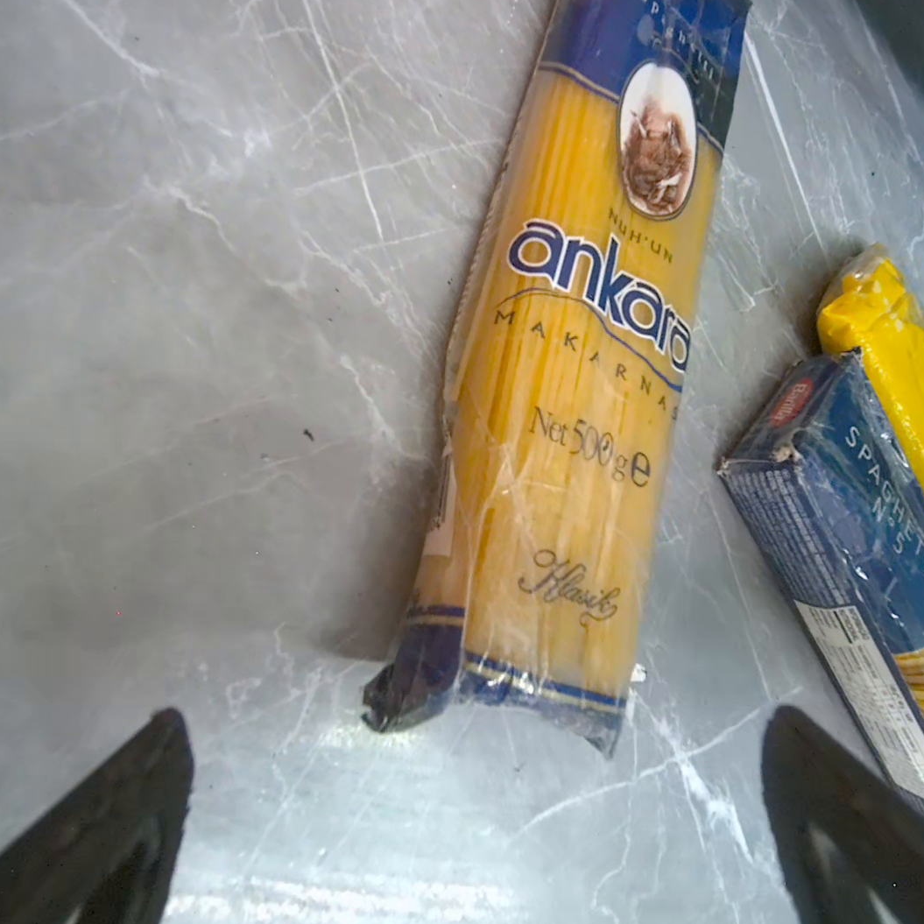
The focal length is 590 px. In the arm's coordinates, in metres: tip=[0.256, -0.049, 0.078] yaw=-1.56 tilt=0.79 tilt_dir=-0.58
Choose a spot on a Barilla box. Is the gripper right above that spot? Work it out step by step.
Barilla box: at (915, 620)
Where the gripper would land: (342, 658)
Gap right in the picture ≈ 0.205 m
Gap up in the picture ≈ -0.003 m
Picture right, in the arm's axes = (cos(yaw), sin(yaw)) = (cos(-1.56), sin(-1.56)) = (0.011, -1.000)
Picture up, in the arm's axes = (-sin(yaw), cos(yaw)) = (1.000, 0.011)
Move = gap right × picture right + gap up × picture up = 0.205 × (0.011, -1.000) + (-0.003) × (1.000, 0.011) = (-0.001, -0.205) m
Target = tip + move = (0.256, -0.049) + (-0.001, -0.205) = (0.255, -0.254) m
Distance to move = √((-0.001)² + (-0.205)²) = 0.205 m
Lined up (within 0.02 m)? 0.205 ≥ 0.02, so no
